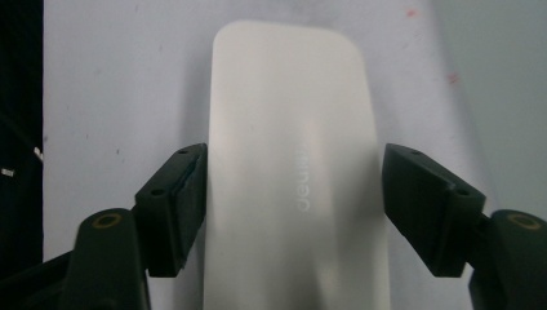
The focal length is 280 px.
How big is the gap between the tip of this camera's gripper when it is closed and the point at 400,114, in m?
0.074

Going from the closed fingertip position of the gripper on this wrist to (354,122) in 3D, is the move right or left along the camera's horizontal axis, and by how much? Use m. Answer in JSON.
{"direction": "right", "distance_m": 0.019}

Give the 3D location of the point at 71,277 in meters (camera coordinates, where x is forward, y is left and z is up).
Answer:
(0.050, 0.036, -0.022)

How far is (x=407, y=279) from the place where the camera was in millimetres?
127

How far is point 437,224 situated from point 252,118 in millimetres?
61

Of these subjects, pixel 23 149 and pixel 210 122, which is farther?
pixel 23 149

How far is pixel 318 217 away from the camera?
86 mm

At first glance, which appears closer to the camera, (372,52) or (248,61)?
(248,61)

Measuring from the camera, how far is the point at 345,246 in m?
0.086

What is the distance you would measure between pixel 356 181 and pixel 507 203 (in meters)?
0.112

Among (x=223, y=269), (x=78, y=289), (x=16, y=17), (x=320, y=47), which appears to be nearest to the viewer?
(x=78, y=289)

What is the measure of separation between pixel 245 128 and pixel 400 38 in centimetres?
12.4

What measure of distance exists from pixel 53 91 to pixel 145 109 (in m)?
0.038

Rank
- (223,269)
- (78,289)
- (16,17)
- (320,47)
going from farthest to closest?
1. (16,17)
2. (320,47)
3. (223,269)
4. (78,289)

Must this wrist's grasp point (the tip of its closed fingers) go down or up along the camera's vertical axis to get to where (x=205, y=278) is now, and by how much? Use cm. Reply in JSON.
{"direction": "down", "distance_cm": 3.0}

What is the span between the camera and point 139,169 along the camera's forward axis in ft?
0.386

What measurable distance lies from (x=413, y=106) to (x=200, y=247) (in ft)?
0.420

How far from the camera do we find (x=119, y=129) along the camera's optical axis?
0.393 ft

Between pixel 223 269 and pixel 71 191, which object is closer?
pixel 223 269

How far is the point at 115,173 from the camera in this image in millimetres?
115

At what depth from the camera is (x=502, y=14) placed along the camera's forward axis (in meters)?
0.181

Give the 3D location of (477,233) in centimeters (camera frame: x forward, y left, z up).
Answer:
(6.8, -5.0, -1.9)

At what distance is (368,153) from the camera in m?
0.092

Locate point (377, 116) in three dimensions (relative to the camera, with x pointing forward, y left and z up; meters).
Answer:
(0.145, -0.054, 0.020)

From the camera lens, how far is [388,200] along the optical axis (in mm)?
94

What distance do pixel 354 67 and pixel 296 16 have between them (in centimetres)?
6.4

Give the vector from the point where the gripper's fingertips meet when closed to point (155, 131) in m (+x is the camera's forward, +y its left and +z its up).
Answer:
(0.010, 0.060, 0.017)
